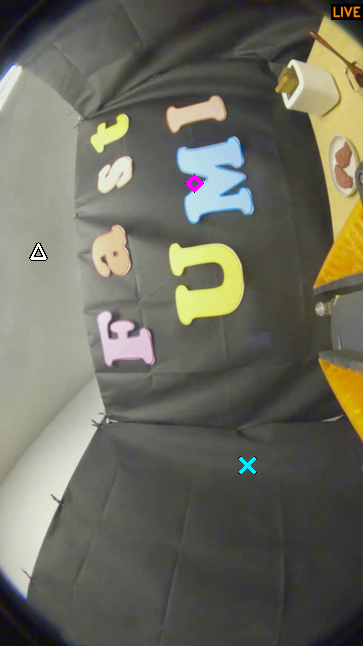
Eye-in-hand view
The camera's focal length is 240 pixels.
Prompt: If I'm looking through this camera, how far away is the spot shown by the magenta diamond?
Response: 35.7 inches

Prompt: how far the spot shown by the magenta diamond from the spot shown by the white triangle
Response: 101.7 inches

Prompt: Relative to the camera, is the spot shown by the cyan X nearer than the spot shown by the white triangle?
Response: Yes

